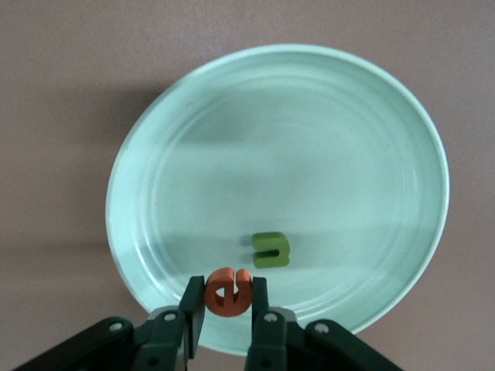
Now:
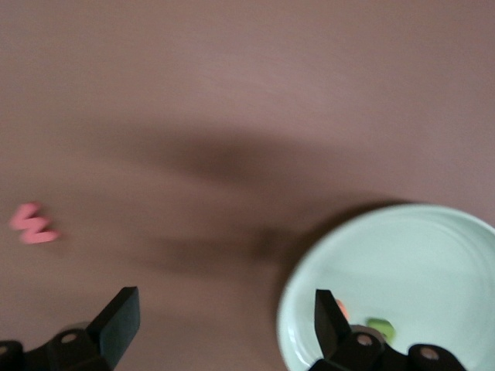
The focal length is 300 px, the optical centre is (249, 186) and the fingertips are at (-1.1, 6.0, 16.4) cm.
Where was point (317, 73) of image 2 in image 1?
out of view
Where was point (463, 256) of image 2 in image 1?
[352, 122]
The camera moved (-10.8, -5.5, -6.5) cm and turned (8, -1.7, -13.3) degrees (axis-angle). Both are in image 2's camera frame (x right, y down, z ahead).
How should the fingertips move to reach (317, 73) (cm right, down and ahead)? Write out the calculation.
Match in image 1: out of view, so can't triangulate
Depth by eye ≈ 21.8 cm
Right of the camera = (x − centre x) × depth ÷ focal length = (317 − 249) × 21.8 ÷ 300 = 4.9 cm
Down from the camera = (y − centre y) × depth ÷ focal length = (73 − 186) × 21.8 ÷ 300 = -8.2 cm
Offset = (right, down, depth) − fingertips = (4.9, -8.2, 21.8) − (-1.1, 6.0, 16.4) = (6.0, -14.2, 5.4) cm
Would closing now pinch that exact spot? no
